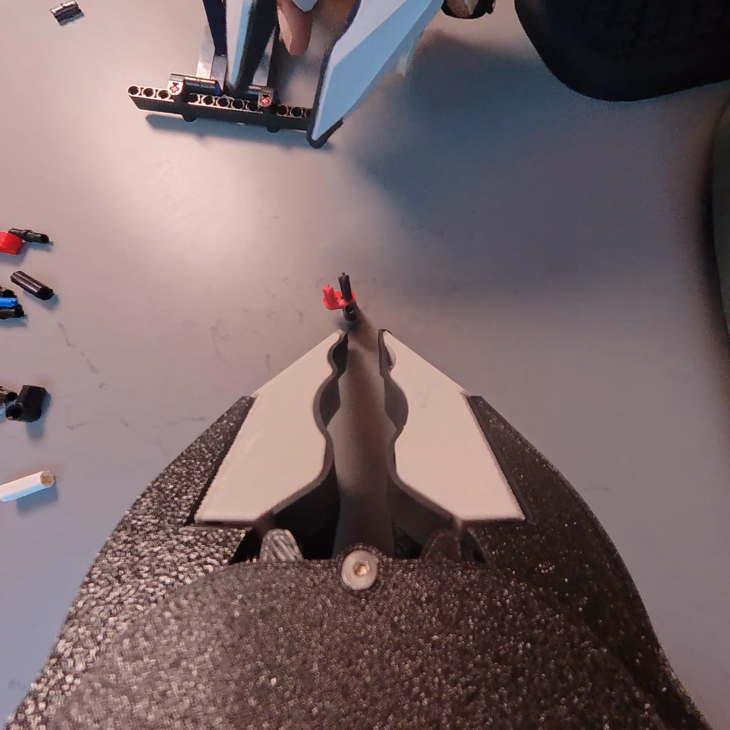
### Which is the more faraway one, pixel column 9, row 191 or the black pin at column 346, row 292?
pixel column 9, row 191

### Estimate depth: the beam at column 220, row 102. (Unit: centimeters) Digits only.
17.8

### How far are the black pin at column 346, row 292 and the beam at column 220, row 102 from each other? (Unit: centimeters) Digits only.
13.6

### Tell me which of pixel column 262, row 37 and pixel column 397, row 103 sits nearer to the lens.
pixel column 262, row 37

